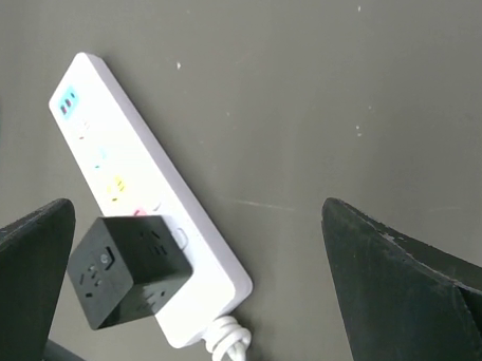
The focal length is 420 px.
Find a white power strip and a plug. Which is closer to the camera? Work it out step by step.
White power strip: at (131, 176), depth ≈ 36.5 cm
Plug: at (127, 268), depth ≈ 27.1 cm
Depths: 27.1 < 36.5
Answer: plug
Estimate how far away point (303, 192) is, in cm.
29.6
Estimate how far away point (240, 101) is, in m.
0.340
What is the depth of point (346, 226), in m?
0.124
